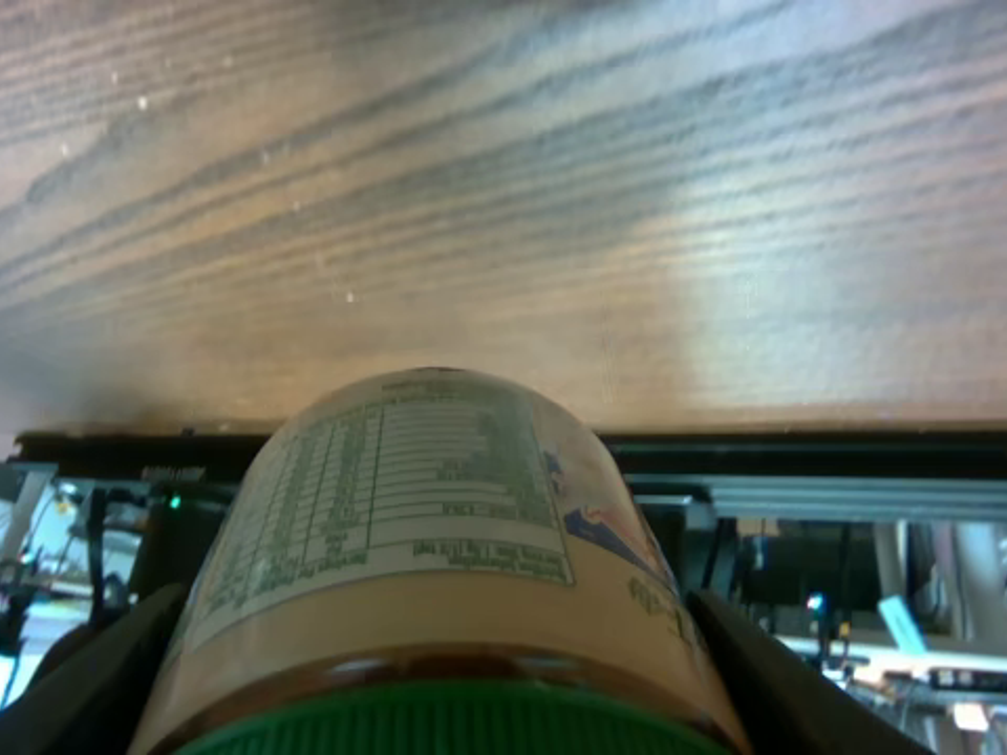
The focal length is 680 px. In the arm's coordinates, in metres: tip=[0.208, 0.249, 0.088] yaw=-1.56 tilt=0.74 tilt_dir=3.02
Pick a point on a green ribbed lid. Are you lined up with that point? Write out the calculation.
Green ribbed lid: pixel (416, 716)
Going straight down, the gripper lands at: (521, 110)
Offset right in the picture: about -0.002 m
Offset up in the picture: about 0.036 m (as if seen from straight overhead; perspective puts the point's pixel below the landing spot)
Picture right, in the arm's axes = (cos(yaw), sin(yaw)) = (cos(-1.56), sin(-1.56)) = (0.011, -1.000)
Picture up, in the arm's axes = (-sin(yaw), cos(yaw)) = (1.000, 0.011)
Move = offset right * picture right + offset up * picture up = -0.002 * (0.011, -1.000) + 0.036 * (1.000, 0.011) = (0.036, 0.002) m
Target = tip + move = (0.208, 0.249) + (0.036, 0.002) = (0.244, 0.251) m
Distance to move = sqrt(0.036^2 + 0.002^2) = 0.036 m
Lined up (within 0.02 m)? 0.036 >= 0.02, so no
